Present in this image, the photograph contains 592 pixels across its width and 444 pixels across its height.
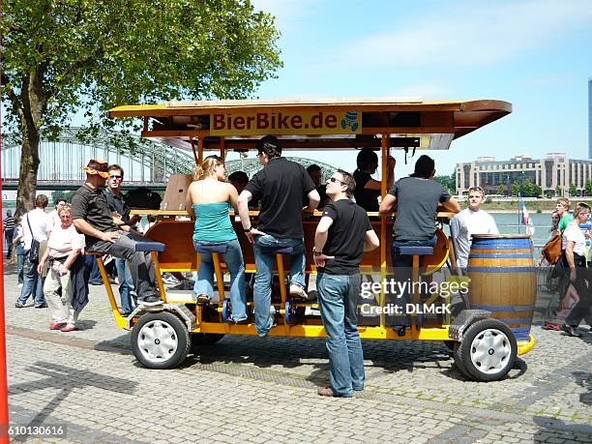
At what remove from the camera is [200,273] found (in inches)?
272

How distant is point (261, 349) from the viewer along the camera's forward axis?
26.1ft

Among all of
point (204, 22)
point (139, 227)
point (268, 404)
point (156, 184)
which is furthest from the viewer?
point (156, 184)

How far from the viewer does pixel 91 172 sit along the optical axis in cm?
750

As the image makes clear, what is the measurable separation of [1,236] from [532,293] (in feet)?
15.1

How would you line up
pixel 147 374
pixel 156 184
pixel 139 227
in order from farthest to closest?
1. pixel 156 184
2. pixel 139 227
3. pixel 147 374

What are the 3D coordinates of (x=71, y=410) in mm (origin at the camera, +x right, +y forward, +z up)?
(-1732, 5520, -1453)

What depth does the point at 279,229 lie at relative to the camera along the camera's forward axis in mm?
6520

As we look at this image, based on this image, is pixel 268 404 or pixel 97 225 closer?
pixel 268 404

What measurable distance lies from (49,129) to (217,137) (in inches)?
551

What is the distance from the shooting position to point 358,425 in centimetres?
516

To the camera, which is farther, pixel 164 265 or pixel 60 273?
pixel 60 273

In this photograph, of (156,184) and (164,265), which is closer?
(164,265)

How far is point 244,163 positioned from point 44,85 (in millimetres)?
11454

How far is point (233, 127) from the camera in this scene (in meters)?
7.07

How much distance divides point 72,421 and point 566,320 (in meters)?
6.36

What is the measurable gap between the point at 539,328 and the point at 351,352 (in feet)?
14.7

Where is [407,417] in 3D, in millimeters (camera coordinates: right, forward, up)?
(836, 5363, -1462)

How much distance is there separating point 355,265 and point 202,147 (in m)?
2.43

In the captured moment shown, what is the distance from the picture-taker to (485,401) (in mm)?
5785

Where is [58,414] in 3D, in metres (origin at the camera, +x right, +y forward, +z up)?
(-1.79, 5.40, -1.45)

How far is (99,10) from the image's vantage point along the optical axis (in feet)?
61.3

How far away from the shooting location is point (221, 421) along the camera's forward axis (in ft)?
17.3
